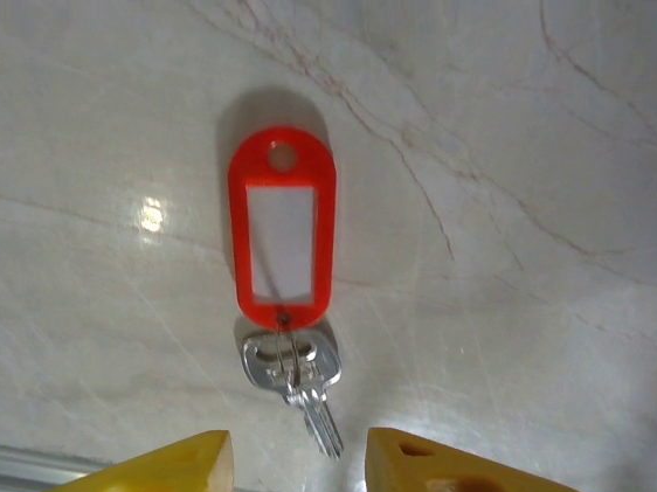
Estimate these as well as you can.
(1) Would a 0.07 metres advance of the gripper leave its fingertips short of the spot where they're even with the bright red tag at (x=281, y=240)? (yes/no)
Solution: no
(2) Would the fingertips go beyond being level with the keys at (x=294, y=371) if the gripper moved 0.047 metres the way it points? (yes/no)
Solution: yes
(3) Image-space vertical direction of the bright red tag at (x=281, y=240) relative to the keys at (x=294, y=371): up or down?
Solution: up
